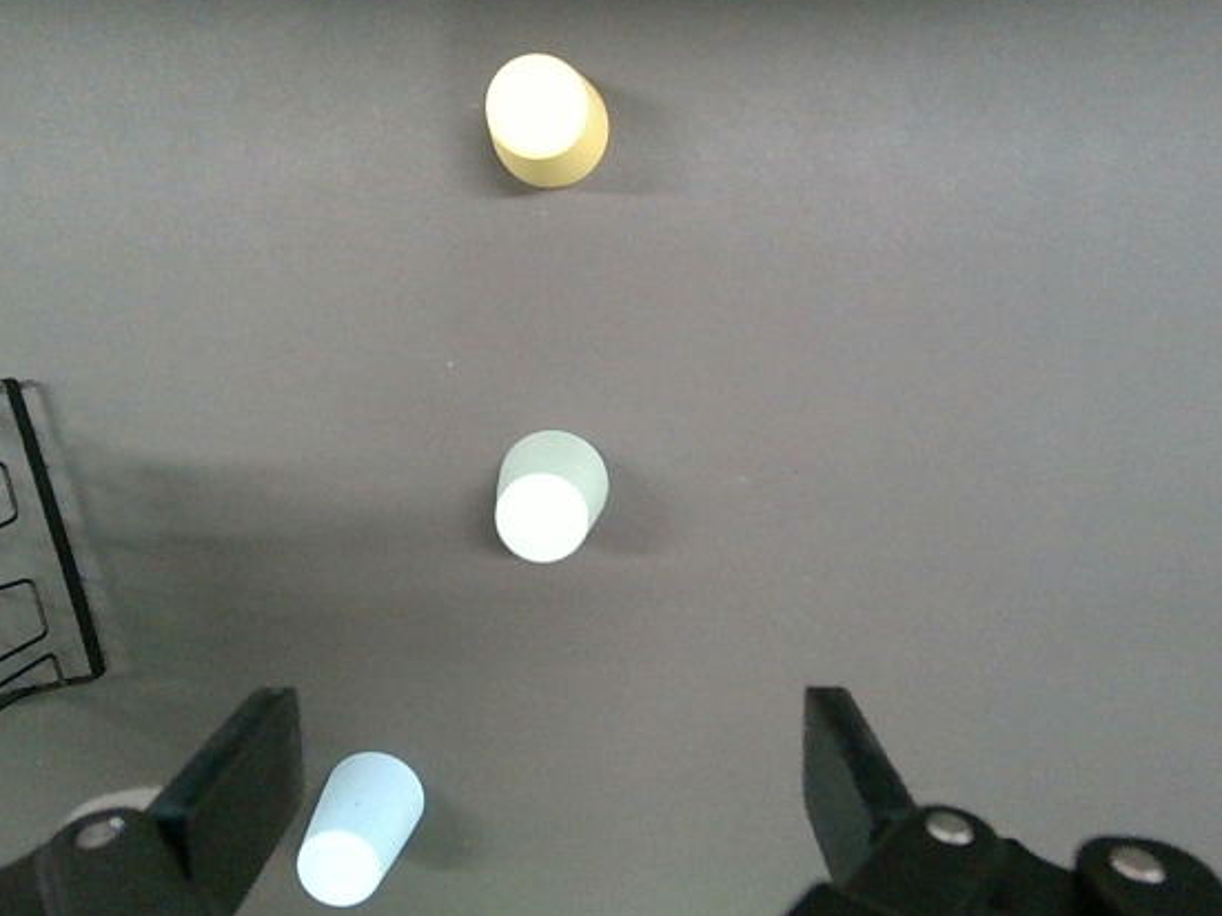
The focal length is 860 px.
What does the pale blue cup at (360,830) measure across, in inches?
2.6 inches

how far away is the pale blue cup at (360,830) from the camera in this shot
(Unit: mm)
571 millimeters

